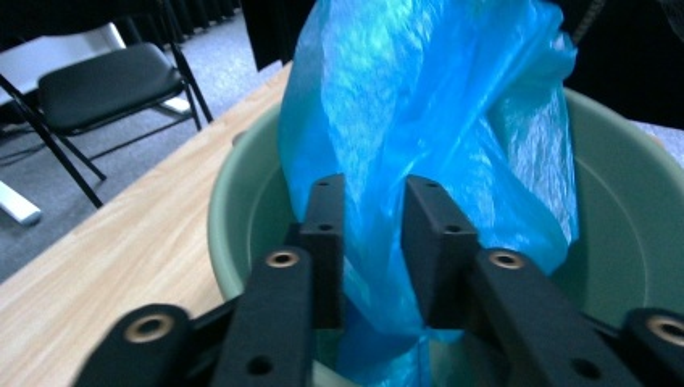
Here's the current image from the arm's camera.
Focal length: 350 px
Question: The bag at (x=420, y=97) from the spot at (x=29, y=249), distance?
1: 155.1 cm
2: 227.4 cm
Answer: 1: 155.1 cm

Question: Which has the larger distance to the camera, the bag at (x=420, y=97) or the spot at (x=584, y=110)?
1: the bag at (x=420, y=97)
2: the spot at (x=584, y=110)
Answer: 2: the spot at (x=584, y=110)

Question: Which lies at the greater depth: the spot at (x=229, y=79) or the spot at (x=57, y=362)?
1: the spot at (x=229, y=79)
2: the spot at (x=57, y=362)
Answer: 1: the spot at (x=229, y=79)

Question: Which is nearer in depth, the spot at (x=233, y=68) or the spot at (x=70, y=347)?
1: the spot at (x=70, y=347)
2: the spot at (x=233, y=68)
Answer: 1: the spot at (x=70, y=347)

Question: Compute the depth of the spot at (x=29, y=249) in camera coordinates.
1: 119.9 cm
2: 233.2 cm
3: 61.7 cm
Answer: 1: 119.9 cm

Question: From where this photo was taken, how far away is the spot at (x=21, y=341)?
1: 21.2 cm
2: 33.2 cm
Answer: 2: 33.2 cm

